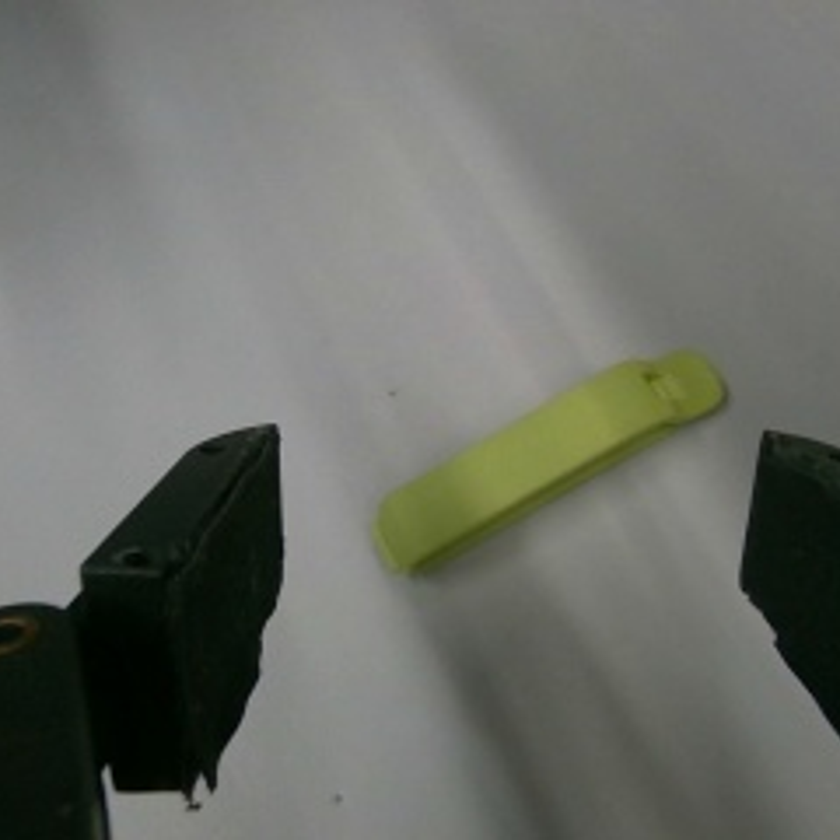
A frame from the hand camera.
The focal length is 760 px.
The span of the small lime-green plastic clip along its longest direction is 0.068 m.
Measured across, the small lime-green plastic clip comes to 0.014 m.
